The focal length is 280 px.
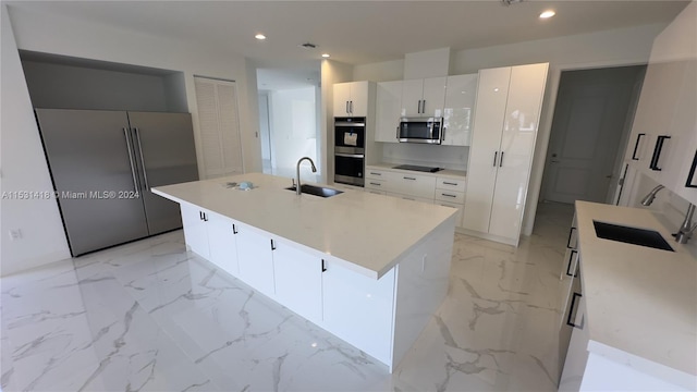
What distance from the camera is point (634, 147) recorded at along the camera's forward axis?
1951 mm

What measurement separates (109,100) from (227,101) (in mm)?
1458

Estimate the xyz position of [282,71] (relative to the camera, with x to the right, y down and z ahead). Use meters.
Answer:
(-1.36, -2.58, 5.71)

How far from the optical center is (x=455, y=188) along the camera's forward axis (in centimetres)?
372

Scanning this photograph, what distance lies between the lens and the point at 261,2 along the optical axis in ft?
7.76

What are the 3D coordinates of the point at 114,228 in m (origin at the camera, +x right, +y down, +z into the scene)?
(-2.82, 0.39, 3.33)

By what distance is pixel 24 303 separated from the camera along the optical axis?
7.61 ft

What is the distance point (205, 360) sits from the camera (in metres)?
1.76

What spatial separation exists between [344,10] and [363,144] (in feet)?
7.03

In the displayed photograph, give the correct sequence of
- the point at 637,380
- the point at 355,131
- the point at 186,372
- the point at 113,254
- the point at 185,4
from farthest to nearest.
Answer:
the point at 355,131 → the point at 113,254 → the point at 185,4 → the point at 186,372 → the point at 637,380

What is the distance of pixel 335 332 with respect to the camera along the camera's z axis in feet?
6.29

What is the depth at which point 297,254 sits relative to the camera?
6.41ft

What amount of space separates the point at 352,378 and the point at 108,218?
3.38 metres

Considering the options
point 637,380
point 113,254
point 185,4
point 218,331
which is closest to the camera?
point 637,380

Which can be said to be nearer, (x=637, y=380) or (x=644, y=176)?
(x=637, y=380)

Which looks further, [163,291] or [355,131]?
[355,131]

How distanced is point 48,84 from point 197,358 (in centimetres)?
378

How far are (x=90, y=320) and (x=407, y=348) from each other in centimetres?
239

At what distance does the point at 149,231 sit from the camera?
3.62 meters

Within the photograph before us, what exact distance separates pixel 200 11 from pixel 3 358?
9.86 ft

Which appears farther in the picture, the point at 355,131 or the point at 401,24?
the point at 355,131

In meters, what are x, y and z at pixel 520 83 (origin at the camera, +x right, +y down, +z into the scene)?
(1.92, -1.26, 3.09)

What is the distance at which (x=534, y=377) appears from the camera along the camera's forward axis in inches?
65.3
